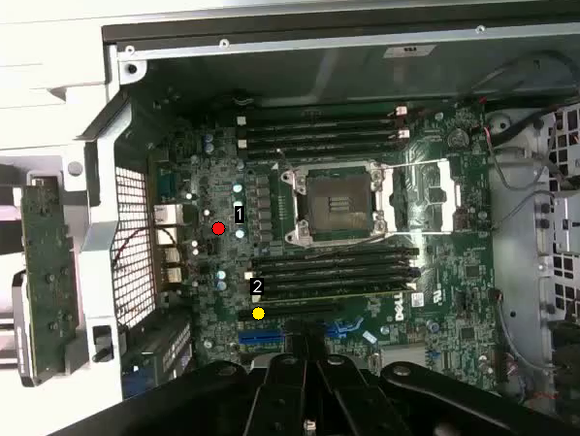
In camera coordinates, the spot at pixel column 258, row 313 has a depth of 350 mm.
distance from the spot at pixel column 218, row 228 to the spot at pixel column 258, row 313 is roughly 86 mm
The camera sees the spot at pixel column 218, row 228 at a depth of 350 mm.
